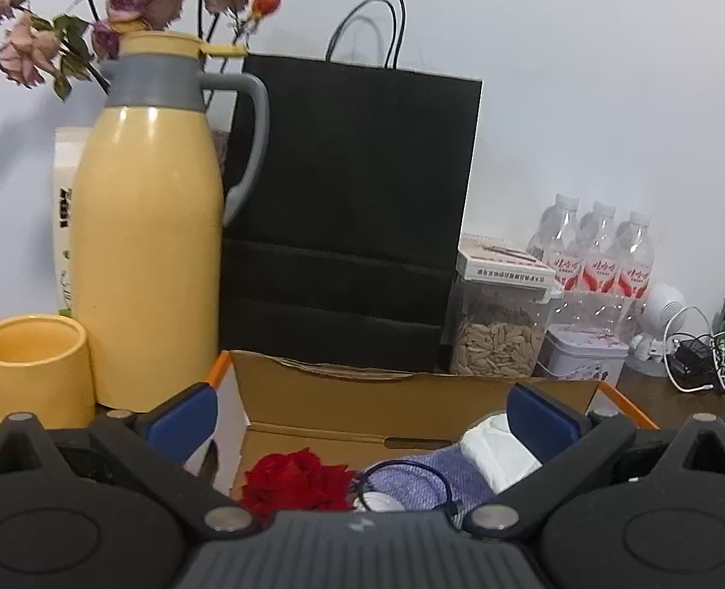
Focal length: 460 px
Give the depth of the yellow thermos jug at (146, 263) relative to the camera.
32 centimeters.
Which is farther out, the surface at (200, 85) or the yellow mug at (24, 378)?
The surface at (200, 85).
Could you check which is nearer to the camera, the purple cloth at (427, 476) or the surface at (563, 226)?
The purple cloth at (427, 476).
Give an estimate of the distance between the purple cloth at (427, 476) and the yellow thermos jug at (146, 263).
25 centimeters.
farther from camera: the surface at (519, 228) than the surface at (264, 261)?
Yes.
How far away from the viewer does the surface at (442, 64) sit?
52 centimeters.
